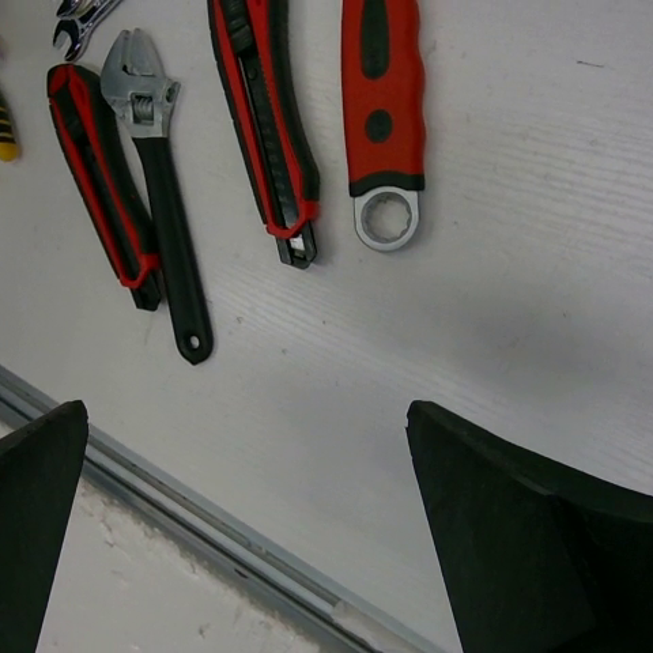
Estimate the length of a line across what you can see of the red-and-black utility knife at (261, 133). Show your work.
Physical size ≈ 3.1 cm
Edge pixels: (239, 137), (301, 126)
Apparent size = √((301 − 239)² + (137 − 126)²) = 63 px
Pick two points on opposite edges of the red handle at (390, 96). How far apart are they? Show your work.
Physical size ≈ 3.4 cm
Edge pixels: (343, 98), (422, 96)
Apparent size = √((422 − 343)² + (98 − 96)²) = 79 px
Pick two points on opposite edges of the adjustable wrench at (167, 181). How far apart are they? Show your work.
Physical size ≈ 17.8 cm
Edge pixels: (124, 32), (213, 335)
Apparent size = √((213 − 124)² + (335 − 32)²) = 316 px
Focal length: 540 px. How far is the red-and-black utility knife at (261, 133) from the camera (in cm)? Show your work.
Distance = focal length × physical size / apparent size = 540 × 3.1 / 63 = 26.6 cm
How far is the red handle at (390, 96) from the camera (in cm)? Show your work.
Distance = focal length × physical size / apparent size = 540 × 3.4 / 79 = 23.2 cm
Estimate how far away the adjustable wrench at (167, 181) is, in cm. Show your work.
Distance = focal length × physical size / apparent size = 540 × 17.8 / 316 = 30.4 cm
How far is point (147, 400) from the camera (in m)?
0.338
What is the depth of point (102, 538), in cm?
36.5
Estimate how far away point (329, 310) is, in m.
0.271
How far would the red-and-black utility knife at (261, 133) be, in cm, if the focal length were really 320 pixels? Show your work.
Distance = focal length × physical size / apparent size = 320 × 3.1 / 63 = 15.7 cm
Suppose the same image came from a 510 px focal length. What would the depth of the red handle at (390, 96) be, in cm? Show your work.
Distance = focal length × physical size / apparent size = 510 × 3.4 / 79 = 21.9 cm
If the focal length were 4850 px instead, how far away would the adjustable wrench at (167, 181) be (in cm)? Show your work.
Distance = focal length × physical size / apparent size = 4850 × 17.8 / 316 = 273.2 cm
